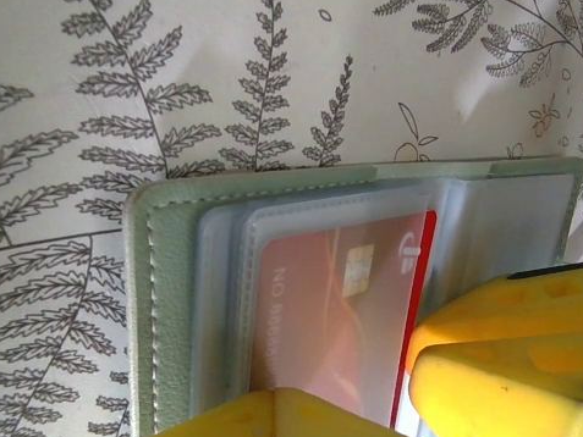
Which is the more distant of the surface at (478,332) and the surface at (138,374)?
the surface at (478,332)

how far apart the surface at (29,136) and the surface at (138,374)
45 millimeters

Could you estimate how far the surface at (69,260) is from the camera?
73 millimeters

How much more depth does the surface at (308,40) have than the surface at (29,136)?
25 millimeters

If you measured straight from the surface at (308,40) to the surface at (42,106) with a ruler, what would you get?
49 millimeters

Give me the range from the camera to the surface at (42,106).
65 millimeters

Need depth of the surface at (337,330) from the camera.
108 millimeters

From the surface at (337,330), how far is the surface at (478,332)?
38 millimeters

